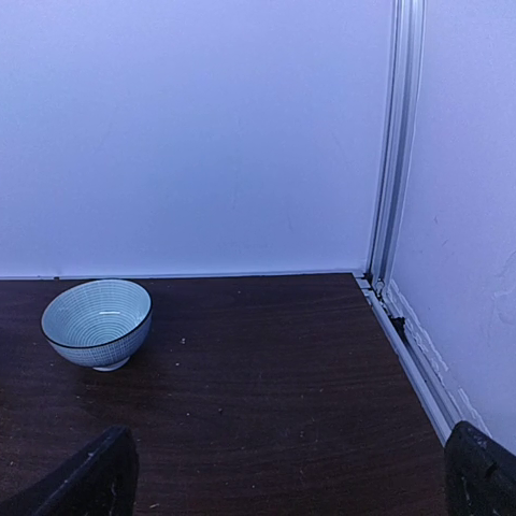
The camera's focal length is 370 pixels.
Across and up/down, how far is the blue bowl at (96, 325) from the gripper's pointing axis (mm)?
197 millimeters to the left / 116 millimeters down
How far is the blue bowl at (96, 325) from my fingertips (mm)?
About 317 millimeters
